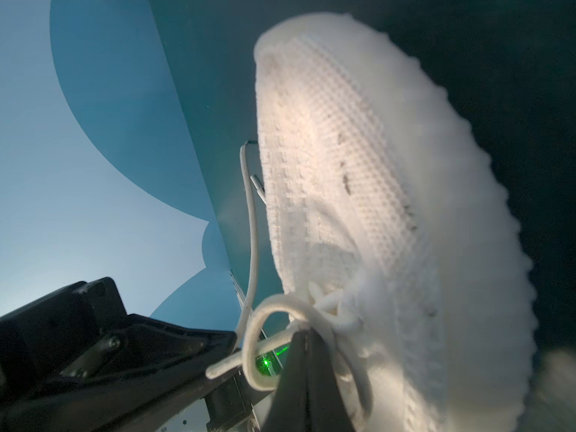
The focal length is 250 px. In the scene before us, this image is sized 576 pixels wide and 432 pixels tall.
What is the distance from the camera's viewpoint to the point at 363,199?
0.206ft

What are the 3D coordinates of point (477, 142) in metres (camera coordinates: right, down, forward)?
(0.048, -0.017, 0.060)

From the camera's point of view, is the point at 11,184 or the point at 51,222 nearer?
the point at 11,184

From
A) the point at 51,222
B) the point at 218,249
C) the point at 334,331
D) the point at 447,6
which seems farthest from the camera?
the point at 218,249

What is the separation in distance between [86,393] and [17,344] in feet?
0.148

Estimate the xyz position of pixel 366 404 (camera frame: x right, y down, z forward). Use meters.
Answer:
(0.025, 0.054, 0.081)

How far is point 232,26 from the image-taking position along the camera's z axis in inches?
6.70

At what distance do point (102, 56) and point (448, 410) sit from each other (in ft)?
2.261

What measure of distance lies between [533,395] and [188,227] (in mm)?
687

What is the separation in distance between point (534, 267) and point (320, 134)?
0.062 m

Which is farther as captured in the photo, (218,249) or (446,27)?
(218,249)

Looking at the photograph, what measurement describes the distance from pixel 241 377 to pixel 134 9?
0.688 m

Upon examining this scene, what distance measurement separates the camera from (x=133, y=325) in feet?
0.491

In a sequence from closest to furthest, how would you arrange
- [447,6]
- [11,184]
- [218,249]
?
[447,6]
[11,184]
[218,249]

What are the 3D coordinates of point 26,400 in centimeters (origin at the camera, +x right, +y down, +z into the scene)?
(-9.5, 6.3, 10.5)

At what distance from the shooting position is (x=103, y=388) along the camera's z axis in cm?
10.7

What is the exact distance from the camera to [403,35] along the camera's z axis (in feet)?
0.220

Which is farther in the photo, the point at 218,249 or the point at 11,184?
the point at 218,249

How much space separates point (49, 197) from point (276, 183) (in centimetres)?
65.1

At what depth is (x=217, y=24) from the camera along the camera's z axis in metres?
0.195

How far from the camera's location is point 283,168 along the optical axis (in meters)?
0.098

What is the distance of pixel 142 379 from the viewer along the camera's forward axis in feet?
0.352

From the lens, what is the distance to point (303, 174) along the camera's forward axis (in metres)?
0.094
